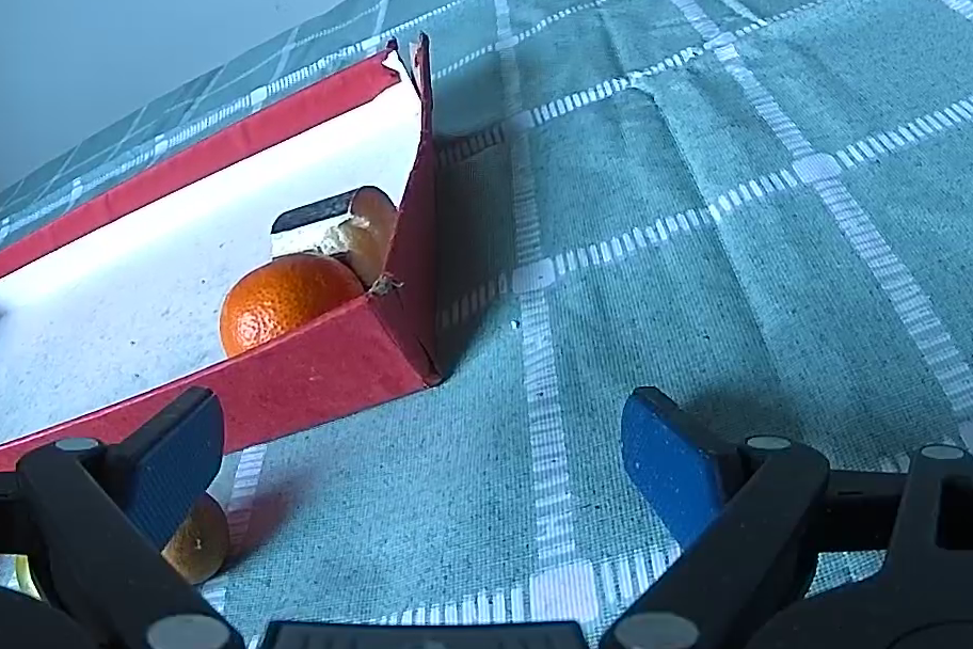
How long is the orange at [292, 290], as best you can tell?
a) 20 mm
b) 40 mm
b
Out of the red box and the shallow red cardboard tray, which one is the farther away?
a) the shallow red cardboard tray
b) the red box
b
